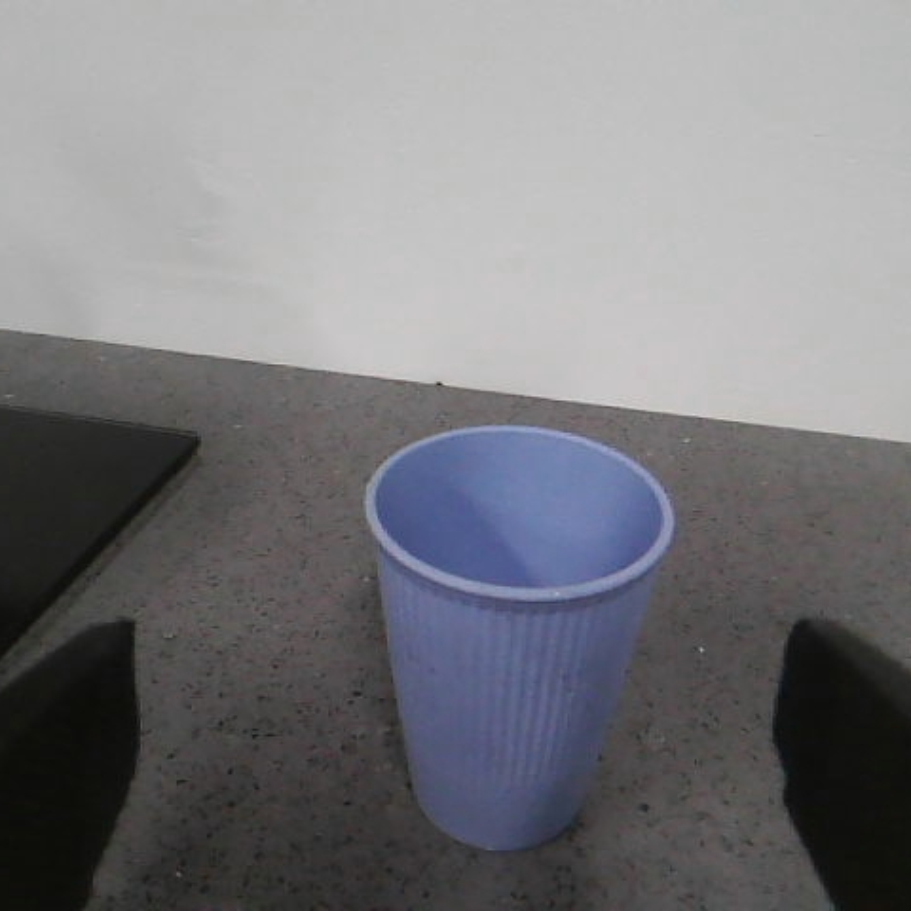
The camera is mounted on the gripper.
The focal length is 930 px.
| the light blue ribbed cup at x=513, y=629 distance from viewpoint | 22 cm. |
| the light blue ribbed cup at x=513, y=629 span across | 7 cm. |
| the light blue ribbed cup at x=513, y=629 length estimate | 12 cm. |
